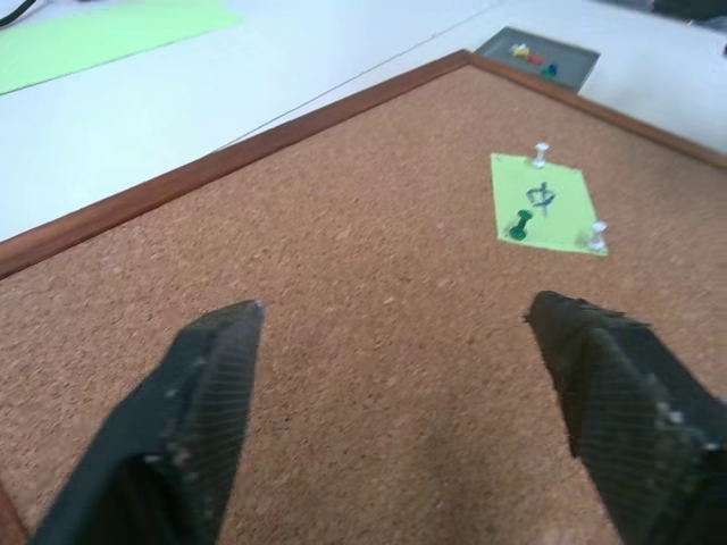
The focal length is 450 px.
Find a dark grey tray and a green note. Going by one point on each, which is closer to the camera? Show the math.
Dark grey tray: at (576, 61), depth ≈ 38.4 cm
Green note: at (551, 192), depth ≈ 23.5 cm
Compare the depths: 23.5 < 38.4
Answer: green note
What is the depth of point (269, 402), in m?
0.143
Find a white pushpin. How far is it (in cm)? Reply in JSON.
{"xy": [541, 148], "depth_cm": 24.3}
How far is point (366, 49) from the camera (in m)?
0.381
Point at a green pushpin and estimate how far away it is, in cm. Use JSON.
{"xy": [518, 233], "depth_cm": 20.6}
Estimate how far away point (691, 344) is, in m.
0.174
